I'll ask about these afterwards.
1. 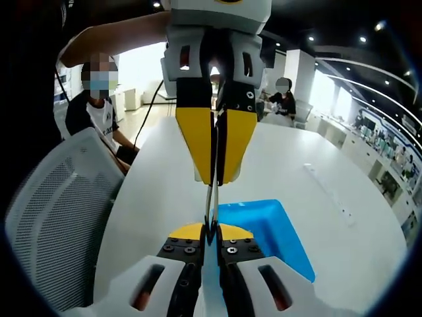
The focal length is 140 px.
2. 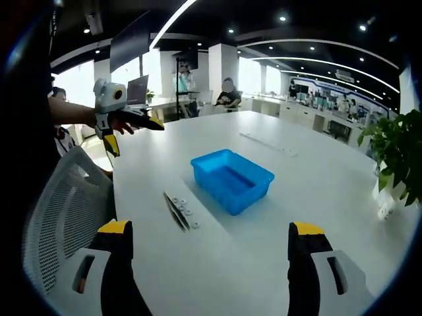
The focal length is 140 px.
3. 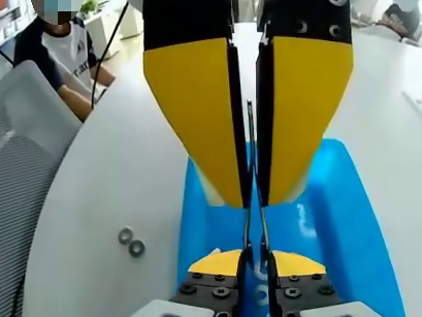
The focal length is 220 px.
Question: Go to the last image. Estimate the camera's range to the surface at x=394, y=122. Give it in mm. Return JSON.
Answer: {"value_mm": 230}

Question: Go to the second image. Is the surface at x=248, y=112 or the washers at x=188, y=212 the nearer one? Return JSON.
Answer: {"value": "washers at x=188, y=212"}

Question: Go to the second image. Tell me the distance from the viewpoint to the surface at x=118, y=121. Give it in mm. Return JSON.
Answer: {"value_mm": 279}

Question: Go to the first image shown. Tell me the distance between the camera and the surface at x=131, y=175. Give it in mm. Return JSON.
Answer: {"value_mm": 310}

